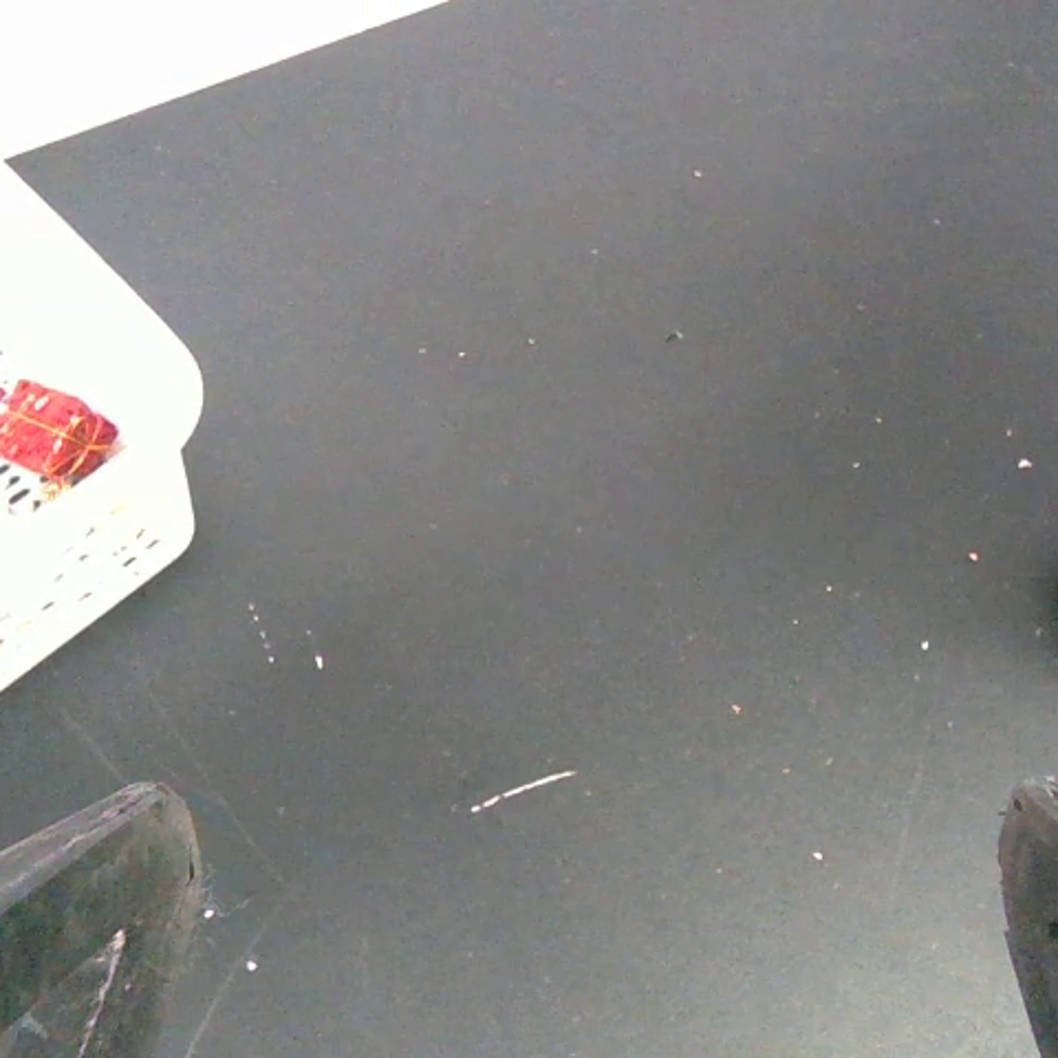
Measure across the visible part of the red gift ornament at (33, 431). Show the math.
Real size: about 3.9 cm
Endpoints: (29, 471), (40, 383)
Size in pixels = sqrt((40 - 29)^2 + (471 - 383)^2) = 89 px
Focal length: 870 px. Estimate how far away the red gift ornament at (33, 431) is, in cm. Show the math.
Distance from the camera = focal length * real size / size in pixels = 870 * 3.9 / 89 = 38.1 cm
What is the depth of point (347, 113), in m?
0.524
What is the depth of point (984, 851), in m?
0.325
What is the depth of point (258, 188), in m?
0.494
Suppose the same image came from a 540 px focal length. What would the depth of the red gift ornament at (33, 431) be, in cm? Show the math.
Distance from the camera = focal length * real size / size in pixels = 540 * 3.9 / 89 = 23.7 cm
